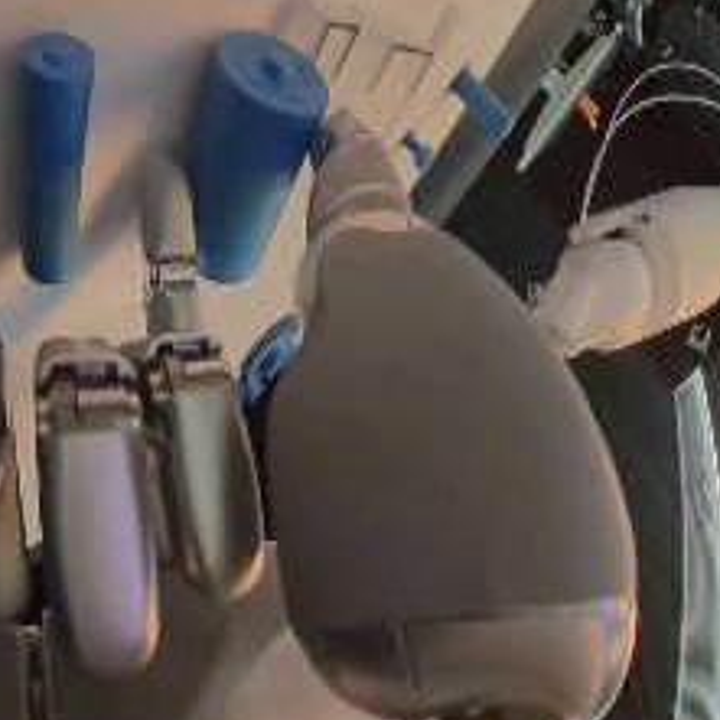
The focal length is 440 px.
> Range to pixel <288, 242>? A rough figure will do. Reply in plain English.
Roughly 0.24 m from the viewpoint.
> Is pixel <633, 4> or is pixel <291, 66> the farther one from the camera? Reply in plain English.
Pixel <633, 4>.
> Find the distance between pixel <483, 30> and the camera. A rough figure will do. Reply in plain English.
Its depth is about 0.25 m.
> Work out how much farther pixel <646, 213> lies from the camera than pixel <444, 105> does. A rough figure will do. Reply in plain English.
Pixel <646, 213> sits 0.15 m further back.
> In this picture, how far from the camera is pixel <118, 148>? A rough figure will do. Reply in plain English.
I'd estimate 0.10 m.
